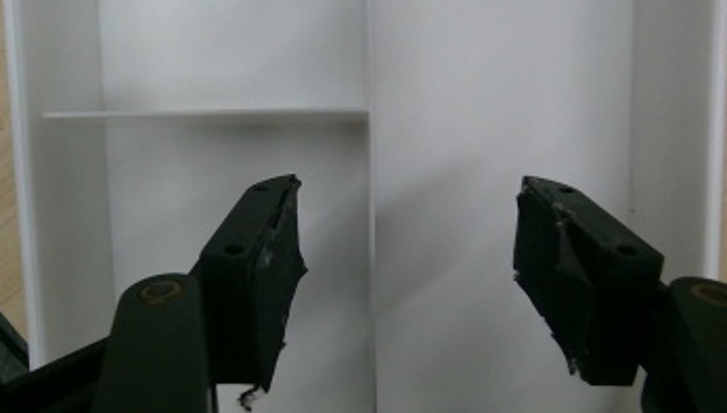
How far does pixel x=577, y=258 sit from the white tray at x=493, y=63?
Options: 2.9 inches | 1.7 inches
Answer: 2.9 inches
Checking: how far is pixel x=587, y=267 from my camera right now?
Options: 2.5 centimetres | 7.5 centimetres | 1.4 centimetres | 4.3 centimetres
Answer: 7.5 centimetres
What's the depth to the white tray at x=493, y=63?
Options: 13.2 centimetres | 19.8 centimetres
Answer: 13.2 centimetres
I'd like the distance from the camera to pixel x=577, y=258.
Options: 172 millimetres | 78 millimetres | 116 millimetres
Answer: 78 millimetres
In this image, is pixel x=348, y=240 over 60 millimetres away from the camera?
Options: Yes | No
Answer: Yes
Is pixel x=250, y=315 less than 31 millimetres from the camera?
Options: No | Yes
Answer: No
